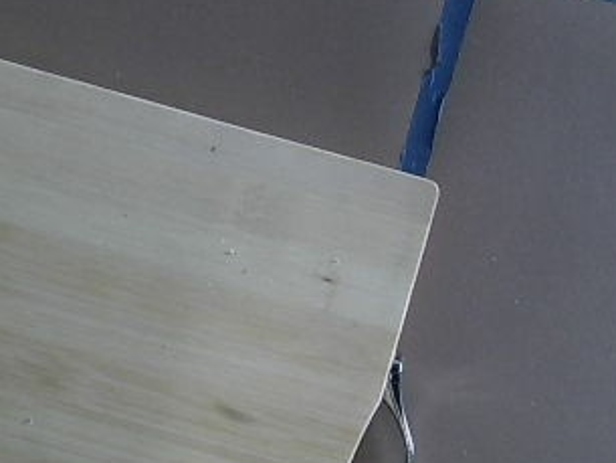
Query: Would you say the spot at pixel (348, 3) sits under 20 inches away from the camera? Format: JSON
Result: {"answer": true}
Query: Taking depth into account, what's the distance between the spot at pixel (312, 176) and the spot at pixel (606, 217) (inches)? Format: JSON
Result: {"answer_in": 4.4}
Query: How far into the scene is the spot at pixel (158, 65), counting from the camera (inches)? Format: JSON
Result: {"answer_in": 13.8}
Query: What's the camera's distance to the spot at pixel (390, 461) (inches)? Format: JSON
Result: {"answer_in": 13.6}
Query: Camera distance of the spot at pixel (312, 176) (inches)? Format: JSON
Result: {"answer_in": 13.4}
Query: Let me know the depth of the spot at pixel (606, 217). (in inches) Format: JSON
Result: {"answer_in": 13.8}
